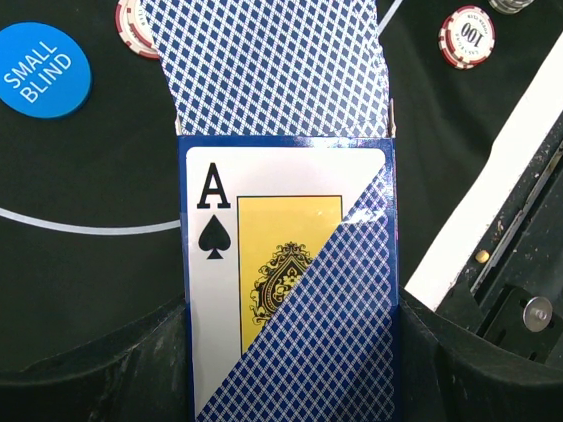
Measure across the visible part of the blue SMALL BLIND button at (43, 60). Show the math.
Actual size ≈ 5.0 cm
Endpoints: (43, 24), (43, 118)
Size in the image = 118 − 24 = 94 px
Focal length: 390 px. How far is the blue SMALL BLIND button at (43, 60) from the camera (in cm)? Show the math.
Depth = focal length × actual size ÷ size in the image = 390 × 5.0 ÷ 94 = 20.7 cm
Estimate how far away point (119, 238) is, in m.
0.239
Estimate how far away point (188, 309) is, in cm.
11.2
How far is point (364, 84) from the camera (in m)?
0.120
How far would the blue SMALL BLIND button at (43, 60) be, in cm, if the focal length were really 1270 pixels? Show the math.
Depth = focal length × actual size ÷ size in the image = 1270 × 5.0 ÷ 94 = 67.6 cm
